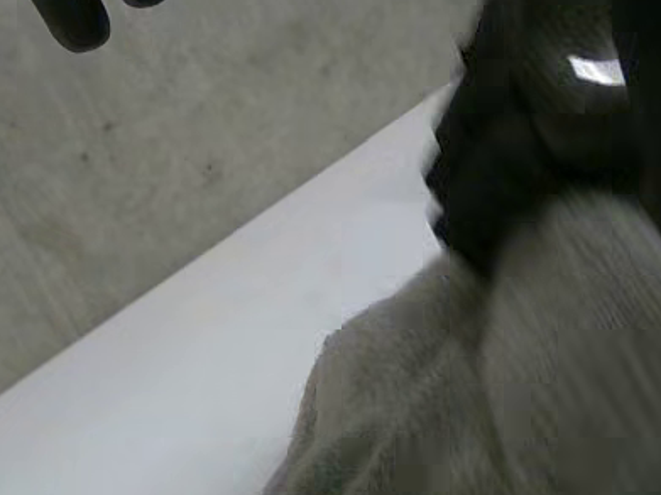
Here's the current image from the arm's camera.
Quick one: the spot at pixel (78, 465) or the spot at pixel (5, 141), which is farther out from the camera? the spot at pixel (5, 141)
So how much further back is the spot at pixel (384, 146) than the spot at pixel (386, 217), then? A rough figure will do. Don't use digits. twenty centimetres
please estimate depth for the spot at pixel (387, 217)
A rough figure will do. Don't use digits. fifty-nine centimetres
